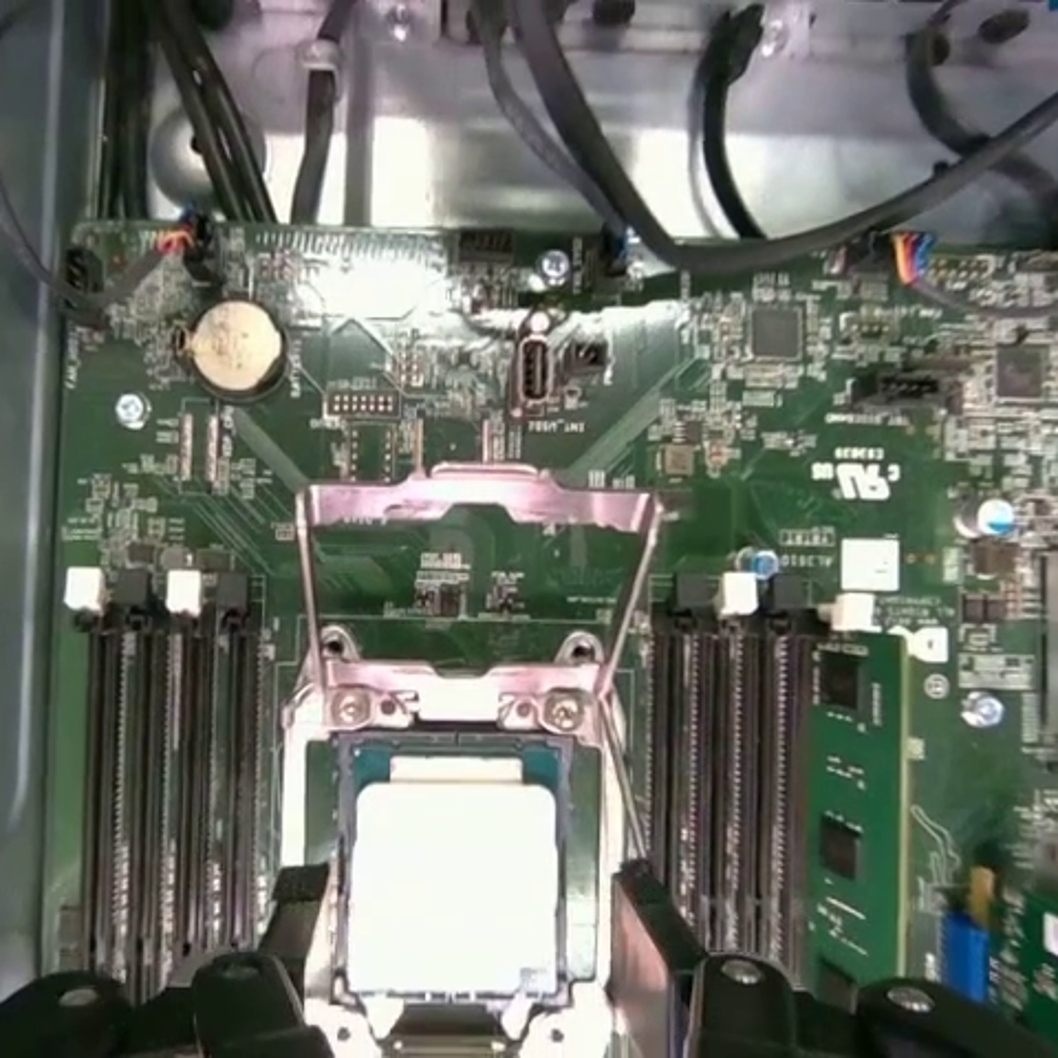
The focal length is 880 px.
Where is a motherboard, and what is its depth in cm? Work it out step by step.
Location: (501, 563)
Edge pixels: (584, 985), (604, 240)
Span in the image = √((604 − 584)² + (985 − 240)²) = 745 px
True span ≈ 16.3 cm
Distance from the camera = focal length × true span ÷ span in the image = 880 × 16.3 ÷ 745 = 19.3 cm
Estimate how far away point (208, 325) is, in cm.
19.2
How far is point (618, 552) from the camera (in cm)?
19.8
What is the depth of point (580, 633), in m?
0.196
